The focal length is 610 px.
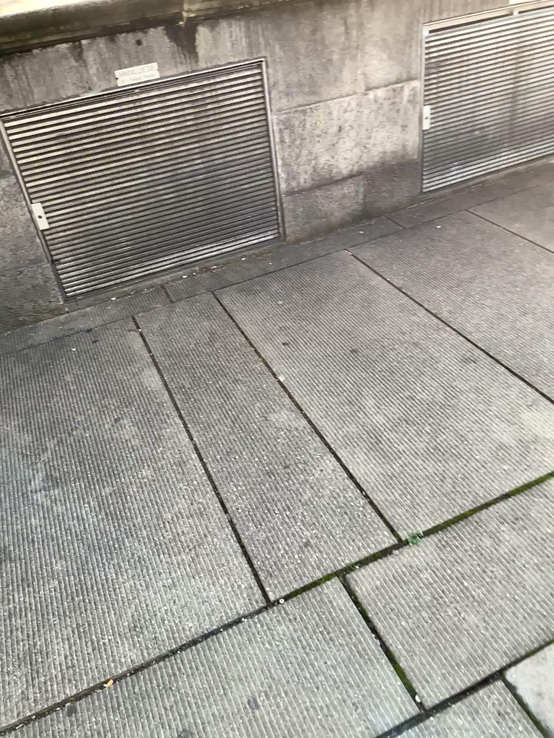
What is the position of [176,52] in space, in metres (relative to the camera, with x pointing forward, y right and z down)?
(2.56, -0.42, -1.30)

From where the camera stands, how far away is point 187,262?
3.09 metres

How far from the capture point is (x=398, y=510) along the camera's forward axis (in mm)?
1773

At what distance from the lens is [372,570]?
63.9 inches

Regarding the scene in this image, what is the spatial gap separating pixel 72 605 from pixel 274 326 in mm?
1406

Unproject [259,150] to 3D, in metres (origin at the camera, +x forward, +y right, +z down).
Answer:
(2.94, -0.08, -1.02)

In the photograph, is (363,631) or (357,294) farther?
(357,294)

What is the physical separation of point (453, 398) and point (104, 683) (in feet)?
4.55

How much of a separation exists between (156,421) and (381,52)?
205 centimetres

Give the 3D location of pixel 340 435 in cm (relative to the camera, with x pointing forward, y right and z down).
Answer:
(206, 22, 25)

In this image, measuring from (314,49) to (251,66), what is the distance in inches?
12.5

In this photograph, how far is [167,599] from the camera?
1.64 metres

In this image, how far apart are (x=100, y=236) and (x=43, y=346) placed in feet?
1.90

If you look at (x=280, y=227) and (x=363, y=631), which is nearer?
(x=363, y=631)

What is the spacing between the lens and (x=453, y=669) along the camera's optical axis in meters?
1.39

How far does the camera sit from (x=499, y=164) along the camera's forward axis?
3568mm

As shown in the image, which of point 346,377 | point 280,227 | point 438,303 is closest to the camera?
point 346,377

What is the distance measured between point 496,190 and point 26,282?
2595 millimetres

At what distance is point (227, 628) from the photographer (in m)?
1.55

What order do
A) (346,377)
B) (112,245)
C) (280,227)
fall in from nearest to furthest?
(346,377), (112,245), (280,227)

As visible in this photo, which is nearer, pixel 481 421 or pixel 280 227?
pixel 481 421

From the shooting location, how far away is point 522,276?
2.73 metres

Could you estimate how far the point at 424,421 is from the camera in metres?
2.06
